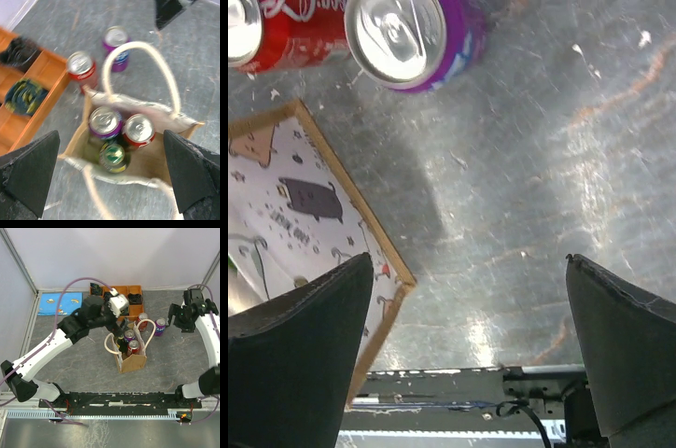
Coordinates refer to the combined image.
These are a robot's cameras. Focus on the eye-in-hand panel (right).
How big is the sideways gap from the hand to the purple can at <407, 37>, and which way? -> 3.1 centimeters left
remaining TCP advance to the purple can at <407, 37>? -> approx. 11.1 centimeters
